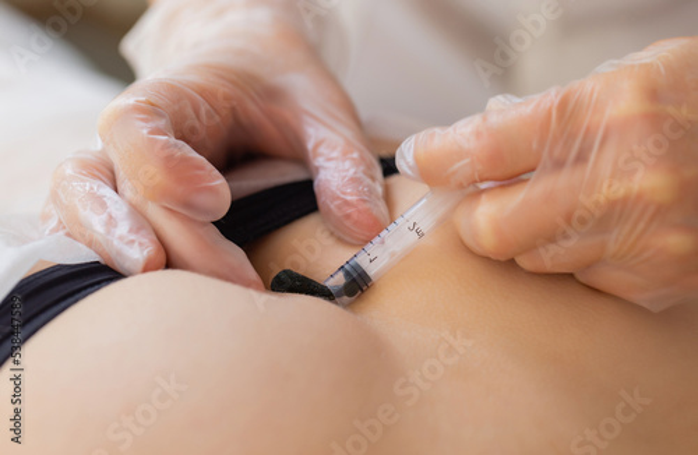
the syringe distance to camera (cm) ... 20.2
point [335, 232] vs point [560, 383] farther ... point [335, 232]
point-to-point distance the syringe at [392, 243]–point [35, 390] (cm) ... 9.2
